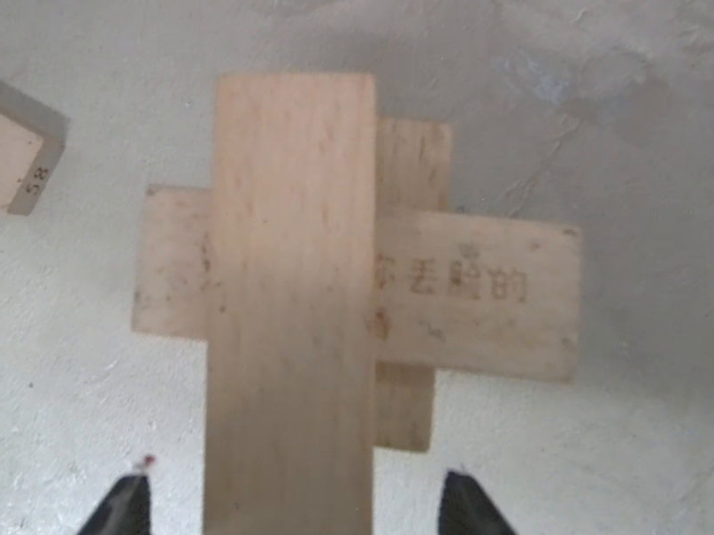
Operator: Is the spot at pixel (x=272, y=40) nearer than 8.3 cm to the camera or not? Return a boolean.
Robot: False
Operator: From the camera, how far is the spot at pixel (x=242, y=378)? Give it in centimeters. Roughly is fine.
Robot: ~9 cm.
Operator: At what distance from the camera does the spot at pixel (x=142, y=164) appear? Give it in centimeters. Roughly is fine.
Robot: ~19 cm.
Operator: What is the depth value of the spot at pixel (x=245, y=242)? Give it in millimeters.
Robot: ~88 mm.
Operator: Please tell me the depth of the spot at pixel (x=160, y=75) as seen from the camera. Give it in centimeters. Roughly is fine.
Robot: ~19 cm.
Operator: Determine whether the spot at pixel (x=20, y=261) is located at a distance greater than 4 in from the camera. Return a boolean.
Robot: True
